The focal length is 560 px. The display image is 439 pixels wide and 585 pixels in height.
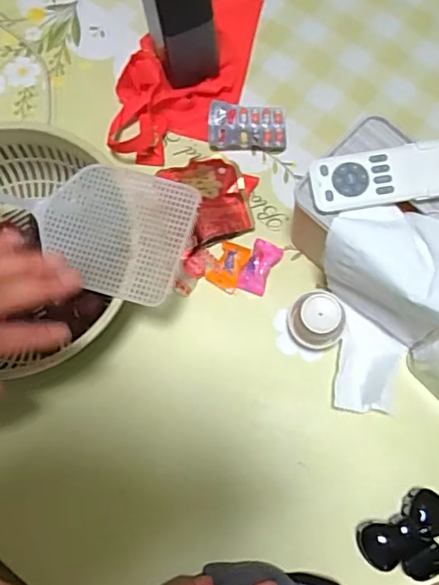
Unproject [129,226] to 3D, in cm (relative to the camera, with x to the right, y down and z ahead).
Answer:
(-7.5, -5.6, 47.8)

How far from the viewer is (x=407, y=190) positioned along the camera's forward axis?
444mm

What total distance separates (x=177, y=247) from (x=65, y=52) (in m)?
0.292

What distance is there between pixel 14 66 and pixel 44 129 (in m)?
0.159

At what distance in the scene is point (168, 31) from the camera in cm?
51.5

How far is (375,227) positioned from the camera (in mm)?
447

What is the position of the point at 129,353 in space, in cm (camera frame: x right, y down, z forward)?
(-8.5, 5.8, 53.2)

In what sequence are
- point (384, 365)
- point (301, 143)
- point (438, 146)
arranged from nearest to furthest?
point (438, 146) < point (384, 365) < point (301, 143)

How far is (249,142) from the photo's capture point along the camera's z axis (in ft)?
1.888

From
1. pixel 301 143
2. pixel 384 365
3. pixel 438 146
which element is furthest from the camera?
pixel 301 143

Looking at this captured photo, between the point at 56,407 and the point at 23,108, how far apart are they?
315 mm

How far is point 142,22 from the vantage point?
0.615 m

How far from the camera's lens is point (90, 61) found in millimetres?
609

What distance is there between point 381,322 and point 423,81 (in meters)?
0.276

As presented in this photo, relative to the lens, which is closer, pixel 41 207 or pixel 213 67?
pixel 41 207

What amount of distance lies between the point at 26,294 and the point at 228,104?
0.322 m

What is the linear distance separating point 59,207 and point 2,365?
0.453ft

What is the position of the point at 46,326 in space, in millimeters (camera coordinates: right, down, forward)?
(-115, 23, 378)

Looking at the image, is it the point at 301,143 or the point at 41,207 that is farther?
the point at 301,143

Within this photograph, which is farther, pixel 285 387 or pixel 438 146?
pixel 285 387

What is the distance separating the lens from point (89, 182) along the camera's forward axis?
1.584 ft

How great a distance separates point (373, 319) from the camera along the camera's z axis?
51.2cm

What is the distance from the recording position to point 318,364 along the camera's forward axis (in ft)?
1.697
